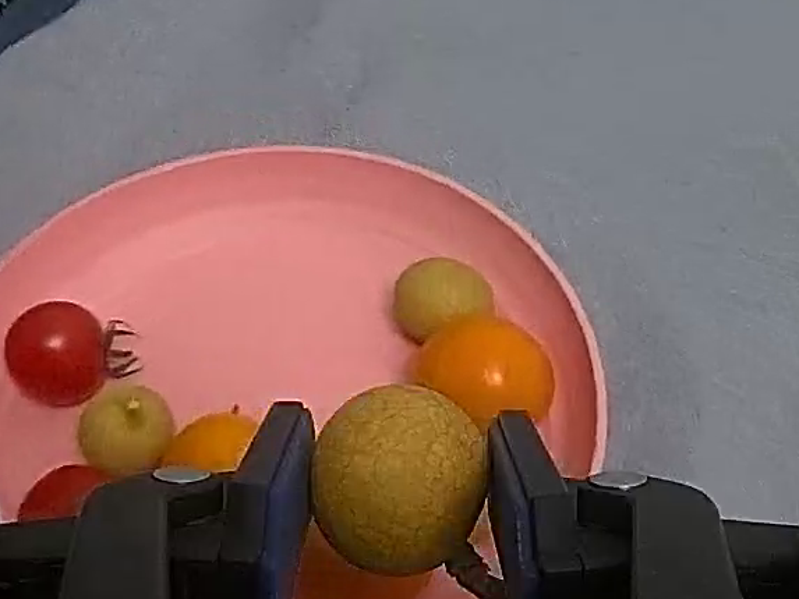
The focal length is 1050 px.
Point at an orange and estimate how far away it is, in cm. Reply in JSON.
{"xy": [485, 364], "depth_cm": 27.3}
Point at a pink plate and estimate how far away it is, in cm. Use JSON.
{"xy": [254, 263], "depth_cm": 33.5}
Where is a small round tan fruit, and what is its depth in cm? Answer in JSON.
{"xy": [400, 477], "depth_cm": 12.5}
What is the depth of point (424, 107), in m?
0.398
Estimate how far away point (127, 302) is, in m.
0.325
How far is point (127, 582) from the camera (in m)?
0.077
